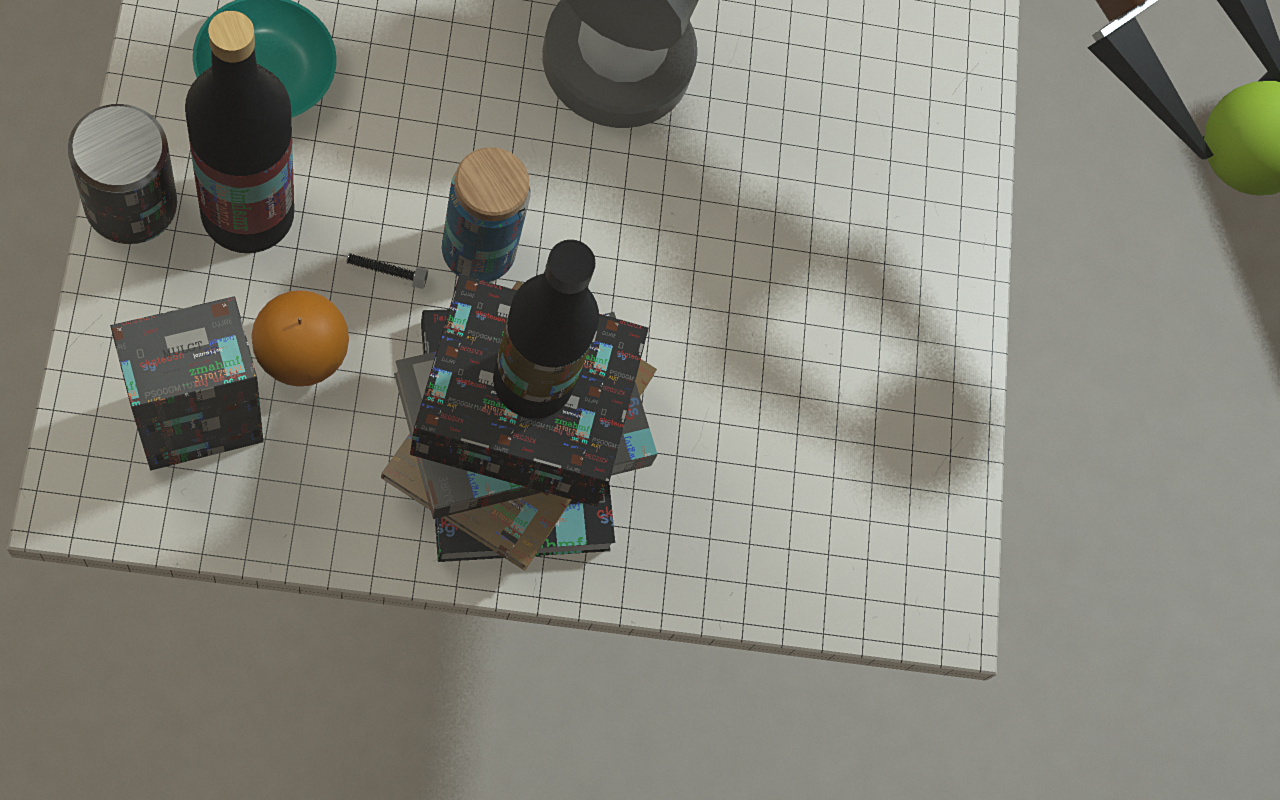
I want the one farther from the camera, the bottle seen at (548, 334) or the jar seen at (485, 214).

the jar

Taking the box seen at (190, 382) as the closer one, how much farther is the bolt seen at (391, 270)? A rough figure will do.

roughly 0.2 meters

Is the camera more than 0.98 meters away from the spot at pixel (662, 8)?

yes

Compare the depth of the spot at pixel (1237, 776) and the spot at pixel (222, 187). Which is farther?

the spot at pixel (1237, 776)

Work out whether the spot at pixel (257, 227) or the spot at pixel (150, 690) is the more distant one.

the spot at pixel (150, 690)

